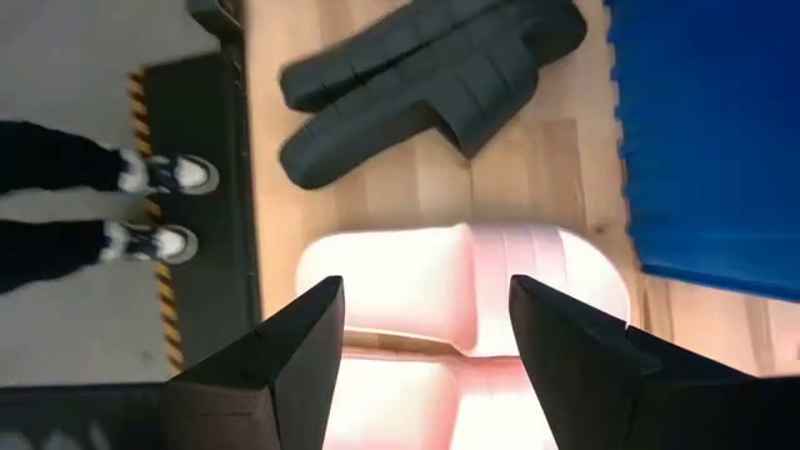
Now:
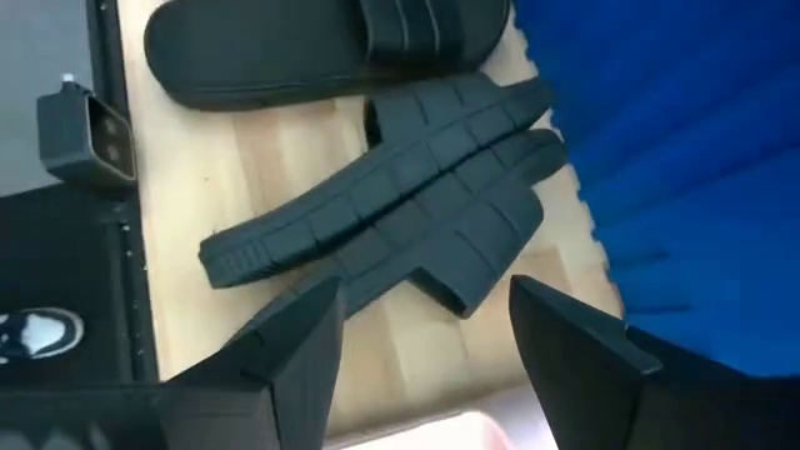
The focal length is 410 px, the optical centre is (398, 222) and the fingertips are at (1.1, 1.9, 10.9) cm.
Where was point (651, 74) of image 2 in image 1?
out of view
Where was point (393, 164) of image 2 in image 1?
[415, 18]
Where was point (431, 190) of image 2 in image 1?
[442, 41]
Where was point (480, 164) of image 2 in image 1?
[487, 22]
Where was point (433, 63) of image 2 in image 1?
out of view
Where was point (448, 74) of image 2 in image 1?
out of view
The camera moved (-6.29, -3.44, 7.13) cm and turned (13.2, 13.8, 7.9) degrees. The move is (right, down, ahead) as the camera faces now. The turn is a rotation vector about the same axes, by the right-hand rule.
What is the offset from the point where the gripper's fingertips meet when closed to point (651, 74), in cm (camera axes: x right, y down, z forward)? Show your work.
In image 1: out of view, so can't triangulate
Depth by eye ≈ 22.7 cm
Right of the camera ≈ 14.2 cm
Down from the camera ≈ -8.3 cm
Offset = (right, down, depth) − fingertips = (14.2, -8.3, 22.7) − (1.1, 1.9, 10.9) = (13.1, -10.2, 11.8) cm
Between the fingers? no
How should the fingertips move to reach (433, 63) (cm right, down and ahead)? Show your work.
In image 1: out of view, so can't triangulate
Depth by eye ≈ 28.3 cm
Right of the camera = (x − centre x) × depth ÷ focal length = (433 − 398) × 28.3 ÷ 410 = 2.4 cm
Down from the camera = (y − centre y) × depth ÷ focal length = (63 − 222) × 28.3 ÷ 410 = -11.0 cm
Offset = (right, down, depth) − fingertips = (2.4, -11.0, 28.3) − (1.1, 1.9, 10.9) = (1.3, -12.9, 17.4) cm
Between the fingers? no
